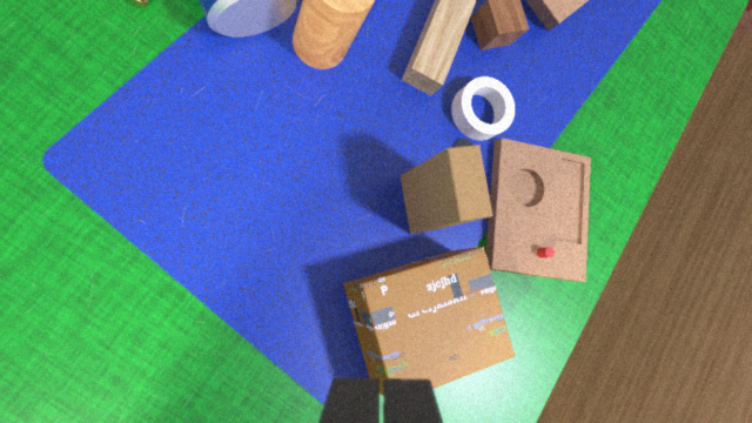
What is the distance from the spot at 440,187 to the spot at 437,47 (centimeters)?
13.0

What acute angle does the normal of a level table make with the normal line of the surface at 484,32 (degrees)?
90

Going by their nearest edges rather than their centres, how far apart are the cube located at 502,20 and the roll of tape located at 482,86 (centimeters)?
3.3

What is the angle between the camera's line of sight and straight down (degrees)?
19

